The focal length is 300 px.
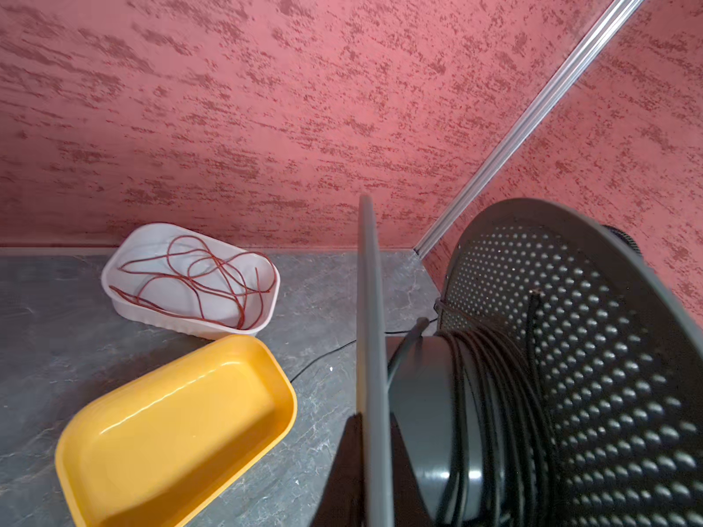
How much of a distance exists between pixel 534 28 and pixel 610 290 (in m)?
0.693

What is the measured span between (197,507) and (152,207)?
42.6cm

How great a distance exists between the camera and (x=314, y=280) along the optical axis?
0.710m

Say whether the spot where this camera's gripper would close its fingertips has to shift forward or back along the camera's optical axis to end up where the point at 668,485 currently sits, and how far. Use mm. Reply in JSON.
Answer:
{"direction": "back", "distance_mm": 33}

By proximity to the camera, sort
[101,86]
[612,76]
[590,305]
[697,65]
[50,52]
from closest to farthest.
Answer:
[590,305]
[50,52]
[101,86]
[697,65]
[612,76]

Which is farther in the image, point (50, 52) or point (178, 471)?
point (178, 471)

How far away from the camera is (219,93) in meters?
0.428

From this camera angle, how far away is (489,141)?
75.8 cm

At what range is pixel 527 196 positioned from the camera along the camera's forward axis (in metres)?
0.753

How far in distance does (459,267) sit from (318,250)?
2.048 ft

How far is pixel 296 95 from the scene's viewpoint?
47.0 centimetres

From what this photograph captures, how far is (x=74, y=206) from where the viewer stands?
0.483 m

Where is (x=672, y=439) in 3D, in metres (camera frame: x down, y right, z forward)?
(0.036, 0.070, 0.060)

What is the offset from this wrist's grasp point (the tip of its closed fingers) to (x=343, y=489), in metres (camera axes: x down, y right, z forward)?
(-0.004, -0.007, -0.028)

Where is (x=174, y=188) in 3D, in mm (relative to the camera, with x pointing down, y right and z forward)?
(-119, -296, 517)

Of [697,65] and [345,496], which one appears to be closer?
[345,496]

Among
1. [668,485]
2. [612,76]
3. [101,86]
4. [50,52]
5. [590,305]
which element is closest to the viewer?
[668,485]

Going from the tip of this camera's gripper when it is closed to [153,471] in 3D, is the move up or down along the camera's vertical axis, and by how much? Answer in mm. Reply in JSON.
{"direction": "down", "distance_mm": 195}

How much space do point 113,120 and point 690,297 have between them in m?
0.992

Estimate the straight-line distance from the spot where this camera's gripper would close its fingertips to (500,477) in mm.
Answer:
46

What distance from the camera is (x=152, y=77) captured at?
15.29 inches

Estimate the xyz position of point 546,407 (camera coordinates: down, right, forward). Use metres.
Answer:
(0.047, 0.069, 0.100)

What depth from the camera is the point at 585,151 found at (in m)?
0.649

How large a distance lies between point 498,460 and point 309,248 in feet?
2.297

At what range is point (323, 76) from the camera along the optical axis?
46.1cm

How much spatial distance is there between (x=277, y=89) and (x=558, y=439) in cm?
50.0
